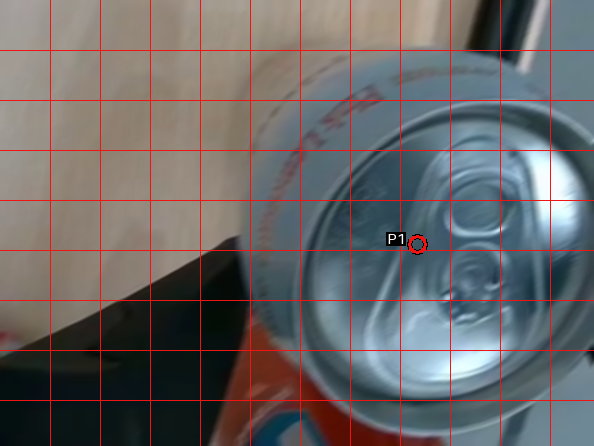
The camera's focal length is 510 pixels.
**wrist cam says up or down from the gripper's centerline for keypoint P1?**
up

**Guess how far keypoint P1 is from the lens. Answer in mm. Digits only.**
76

